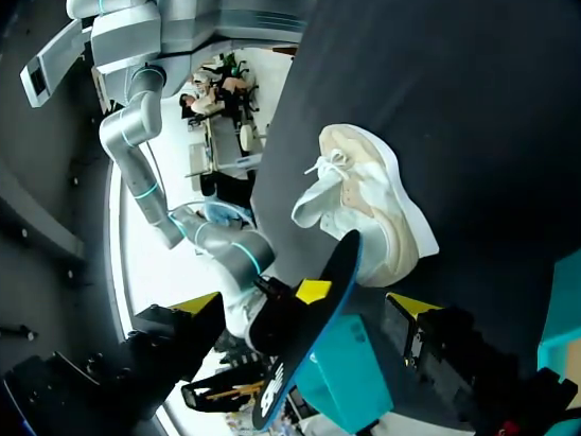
Less than 5.3 m from the camera: is that where pixel (140, 234) is? Return a boolean. Answer: True
the depth at pixel (119, 199), in metres? Answer: 2.81 m.
Please compare pixel (293, 261) and pixel (214, 190) and say which is nearer to the camera. Answer: Pixel (293, 261).
How do pixel (214, 181) and pixel (405, 343) compare, which is closer to the camera? Answer: Pixel (405, 343).
How far away does pixel (423, 190) sit from the point where this was shot, in metres? Answer: 0.27 m.
I'm wondering how far pixel (214, 181) is from pixel (405, 343). (Unit: metres) Answer: 2.28 m.
